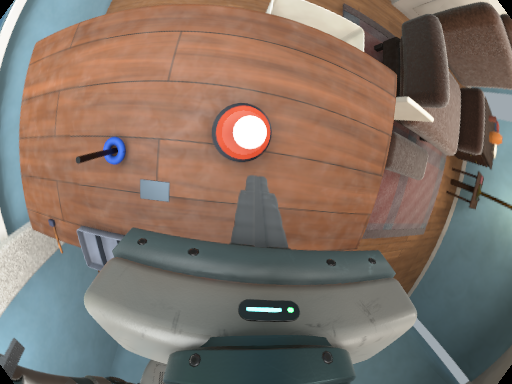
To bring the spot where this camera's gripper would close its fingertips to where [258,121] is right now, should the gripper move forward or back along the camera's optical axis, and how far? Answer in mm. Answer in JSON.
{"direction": "forward", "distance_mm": 24}

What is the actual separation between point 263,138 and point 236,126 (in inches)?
1.54

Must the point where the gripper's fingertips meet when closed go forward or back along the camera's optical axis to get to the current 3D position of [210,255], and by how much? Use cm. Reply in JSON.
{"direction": "back", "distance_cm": 13.9}

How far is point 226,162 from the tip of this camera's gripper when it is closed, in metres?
0.179

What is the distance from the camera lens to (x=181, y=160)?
351mm

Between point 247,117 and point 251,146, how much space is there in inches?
1.54

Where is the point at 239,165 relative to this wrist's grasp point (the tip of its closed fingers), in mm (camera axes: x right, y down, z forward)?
(-33, -47, 167)

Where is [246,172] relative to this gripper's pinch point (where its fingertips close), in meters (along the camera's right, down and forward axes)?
(-0.019, -0.033, 0.174)

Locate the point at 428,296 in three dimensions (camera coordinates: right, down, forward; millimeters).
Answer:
(3338, 2022, 2064)

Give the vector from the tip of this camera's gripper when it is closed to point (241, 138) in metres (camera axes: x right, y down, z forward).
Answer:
(-0.019, -0.063, 0.027)

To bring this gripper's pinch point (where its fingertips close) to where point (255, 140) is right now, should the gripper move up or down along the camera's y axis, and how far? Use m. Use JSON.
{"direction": "up", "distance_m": 0.061}

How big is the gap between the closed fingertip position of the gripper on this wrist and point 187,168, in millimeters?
208

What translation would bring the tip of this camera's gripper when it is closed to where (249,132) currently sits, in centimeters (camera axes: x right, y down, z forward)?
(-0.8, -7.1, 2.7)

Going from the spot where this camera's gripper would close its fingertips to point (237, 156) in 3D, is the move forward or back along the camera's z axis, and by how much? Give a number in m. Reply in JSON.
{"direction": "forward", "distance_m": 0.114}

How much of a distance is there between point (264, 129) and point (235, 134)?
0.039 m

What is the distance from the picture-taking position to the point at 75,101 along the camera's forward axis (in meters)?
0.252

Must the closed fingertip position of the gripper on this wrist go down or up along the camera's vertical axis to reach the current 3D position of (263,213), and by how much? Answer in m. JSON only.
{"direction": "down", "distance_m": 0.022}

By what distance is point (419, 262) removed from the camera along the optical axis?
2.238 m

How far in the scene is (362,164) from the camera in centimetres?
42.4

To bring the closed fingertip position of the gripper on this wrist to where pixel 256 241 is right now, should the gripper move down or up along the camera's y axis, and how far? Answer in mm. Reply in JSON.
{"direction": "down", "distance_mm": 34}
